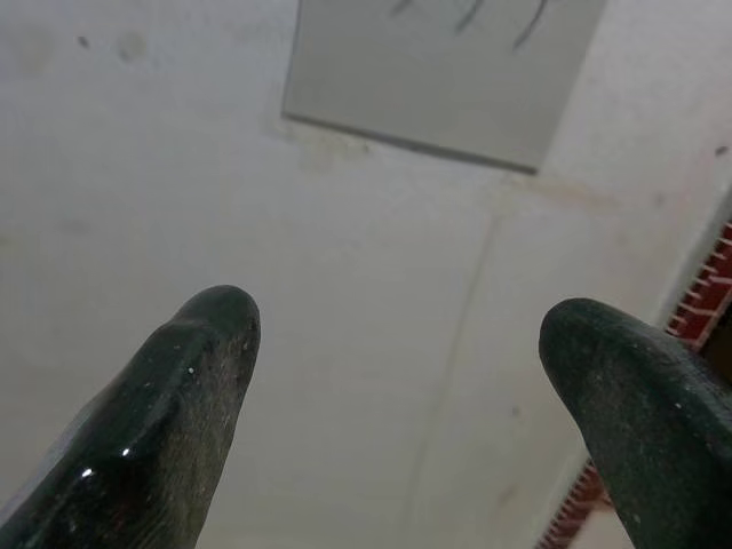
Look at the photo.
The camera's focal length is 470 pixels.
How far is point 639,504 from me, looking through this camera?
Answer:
0.070 meters
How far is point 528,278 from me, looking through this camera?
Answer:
0.614 meters
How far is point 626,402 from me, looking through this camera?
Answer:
0.075 meters
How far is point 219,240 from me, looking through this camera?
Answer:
0.533 meters
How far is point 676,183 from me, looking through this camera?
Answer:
0.585 meters
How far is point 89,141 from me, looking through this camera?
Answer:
0.468 meters
